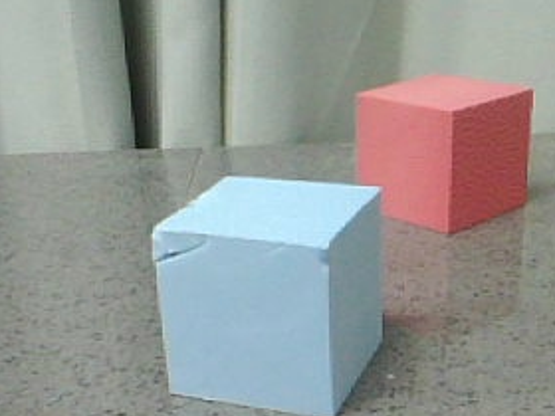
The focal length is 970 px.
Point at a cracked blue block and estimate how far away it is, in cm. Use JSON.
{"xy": [268, 296], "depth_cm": 30.6}
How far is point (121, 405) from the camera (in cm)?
33.0
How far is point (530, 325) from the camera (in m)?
0.370
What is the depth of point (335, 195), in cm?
33.5
